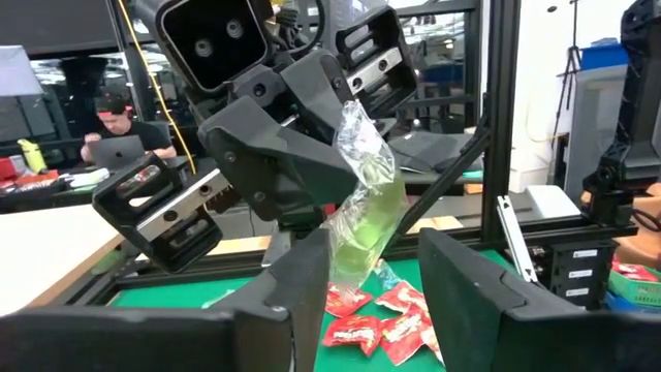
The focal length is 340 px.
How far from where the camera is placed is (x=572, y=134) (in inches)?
37.77

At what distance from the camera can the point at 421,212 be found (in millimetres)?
610

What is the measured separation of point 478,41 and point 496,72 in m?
3.28

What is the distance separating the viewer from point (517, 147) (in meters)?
2.96

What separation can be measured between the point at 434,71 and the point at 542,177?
4.953 feet

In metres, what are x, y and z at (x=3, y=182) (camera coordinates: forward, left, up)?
(1.962, 1.951, 0.042)

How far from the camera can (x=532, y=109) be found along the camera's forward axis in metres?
2.84

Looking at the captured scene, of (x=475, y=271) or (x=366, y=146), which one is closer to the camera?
(x=475, y=271)

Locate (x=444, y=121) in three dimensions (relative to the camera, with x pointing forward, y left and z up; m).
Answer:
(3.439, -1.145, 0.700)

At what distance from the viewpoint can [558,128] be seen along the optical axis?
289.3 cm

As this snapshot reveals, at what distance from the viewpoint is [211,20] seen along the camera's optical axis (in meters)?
0.16

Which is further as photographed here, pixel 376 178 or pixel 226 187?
pixel 226 187

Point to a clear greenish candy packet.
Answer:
(364, 202)

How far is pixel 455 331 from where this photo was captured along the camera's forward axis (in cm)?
7.8

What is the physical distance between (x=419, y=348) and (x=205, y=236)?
348mm

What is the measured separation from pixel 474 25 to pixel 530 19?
2.573 ft

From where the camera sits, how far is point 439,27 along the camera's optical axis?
11.222ft

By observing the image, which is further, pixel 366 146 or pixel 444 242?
pixel 366 146
